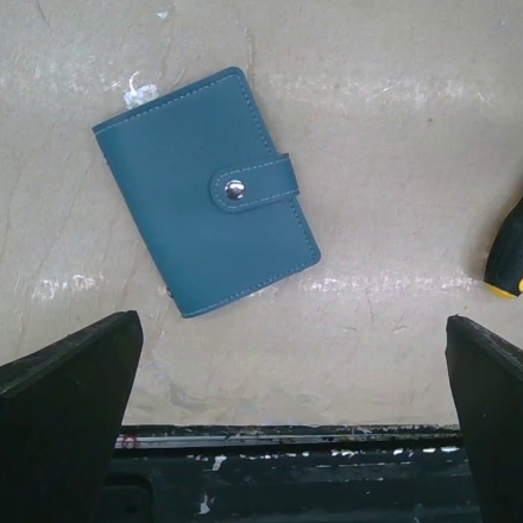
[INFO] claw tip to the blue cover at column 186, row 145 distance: 12.5cm
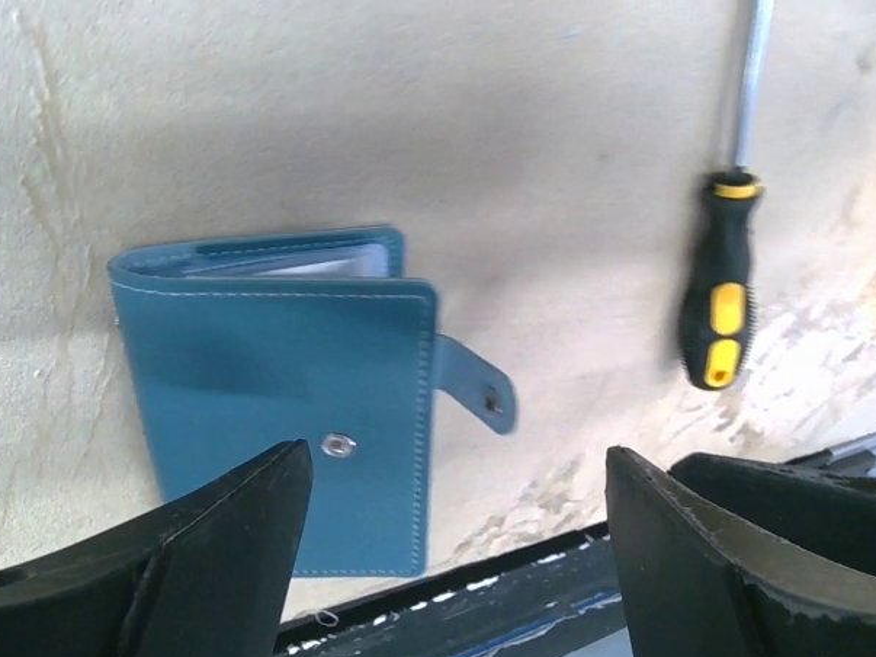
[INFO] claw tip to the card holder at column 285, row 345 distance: 5.0cm
